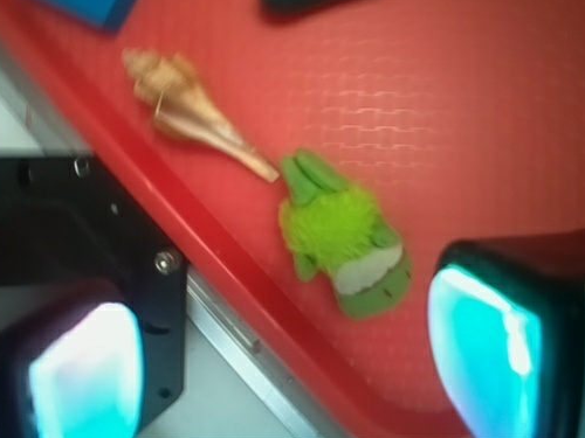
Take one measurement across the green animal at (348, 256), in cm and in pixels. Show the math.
Actual size: about 6.8 cm
Endpoints: (285, 158), (384, 311)
Size in pixels = sqrt((384 - 285)^2 + (311 - 158)^2) = 182 px
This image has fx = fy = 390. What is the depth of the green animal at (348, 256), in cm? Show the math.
Depth = focal length * actual size / size in pixels = 390 * 6.8 / 182 = 14.6 cm
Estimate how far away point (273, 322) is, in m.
0.16
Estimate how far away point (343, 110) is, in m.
0.18
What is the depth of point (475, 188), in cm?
17.9
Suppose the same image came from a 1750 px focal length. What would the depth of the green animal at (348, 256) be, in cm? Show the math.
Depth = focal length * actual size / size in pixels = 1750 * 6.8 / 182 = 65.4 cm
